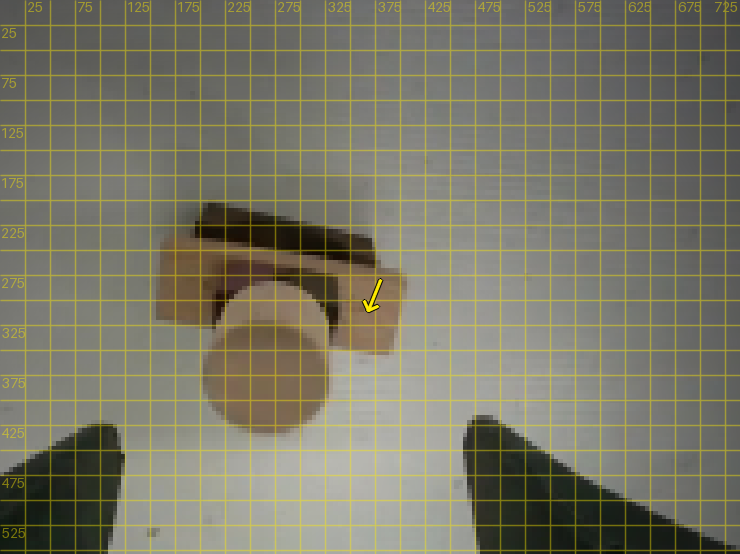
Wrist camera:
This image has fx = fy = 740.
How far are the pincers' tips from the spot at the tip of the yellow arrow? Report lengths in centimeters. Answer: 8.6 cm
